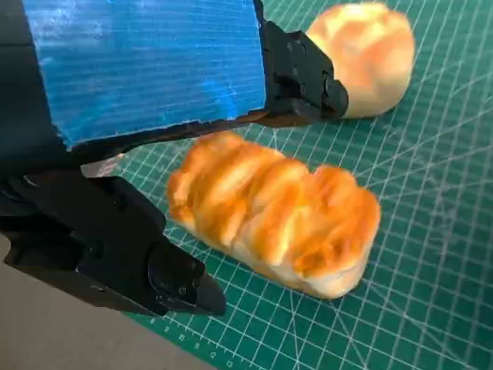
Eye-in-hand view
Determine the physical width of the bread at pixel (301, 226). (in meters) around 0.057 meters
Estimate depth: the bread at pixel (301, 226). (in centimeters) around 16.6 centimeters
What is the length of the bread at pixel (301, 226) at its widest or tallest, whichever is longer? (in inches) around 4.3 inches
